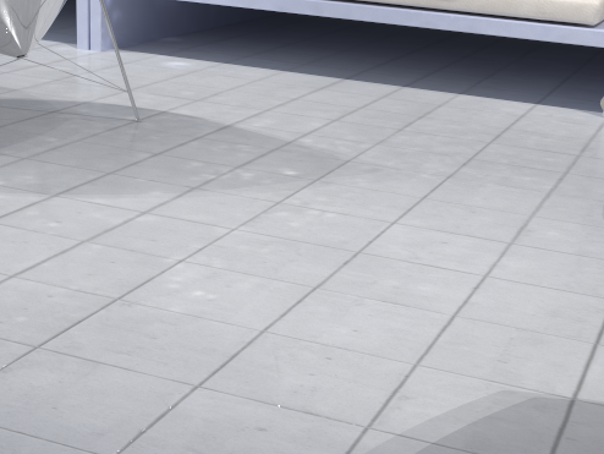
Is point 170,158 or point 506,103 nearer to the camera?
point 170,158

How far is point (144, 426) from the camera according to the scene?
4.98 ft

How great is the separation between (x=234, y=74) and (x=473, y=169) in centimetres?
152

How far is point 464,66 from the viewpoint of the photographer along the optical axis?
489 centimetres

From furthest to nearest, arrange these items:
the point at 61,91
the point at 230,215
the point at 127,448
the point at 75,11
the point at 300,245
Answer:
the point at 75,11 → the point at 61,91 → the point at 230,215 → the point at 300,245 → the point at 127,448

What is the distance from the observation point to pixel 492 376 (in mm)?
1754

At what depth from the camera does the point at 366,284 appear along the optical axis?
213 centimetres

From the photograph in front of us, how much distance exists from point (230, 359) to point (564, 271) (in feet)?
2.84

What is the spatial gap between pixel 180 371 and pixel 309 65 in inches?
122

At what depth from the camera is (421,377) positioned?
173 cm

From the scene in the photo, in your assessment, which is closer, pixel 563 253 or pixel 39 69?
pixel 563 253

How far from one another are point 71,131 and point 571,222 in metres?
1.48

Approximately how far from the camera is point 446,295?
2.10 m

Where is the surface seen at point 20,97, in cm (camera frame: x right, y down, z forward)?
(-94, -43, 365)

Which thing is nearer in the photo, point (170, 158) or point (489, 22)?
point (170, 158)

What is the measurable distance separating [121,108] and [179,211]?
1154mm

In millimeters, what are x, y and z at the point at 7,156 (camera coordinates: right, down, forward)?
(-782, -187, 2907)

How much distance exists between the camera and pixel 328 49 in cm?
513

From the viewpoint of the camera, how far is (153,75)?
4200 millimetres

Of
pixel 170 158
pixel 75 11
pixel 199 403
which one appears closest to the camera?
pixel 199 403

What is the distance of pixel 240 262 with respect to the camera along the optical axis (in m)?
2.21

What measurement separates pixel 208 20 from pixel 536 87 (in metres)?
1.83

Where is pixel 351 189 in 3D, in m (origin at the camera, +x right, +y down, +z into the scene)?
(0.13, -0.10, 2.81)
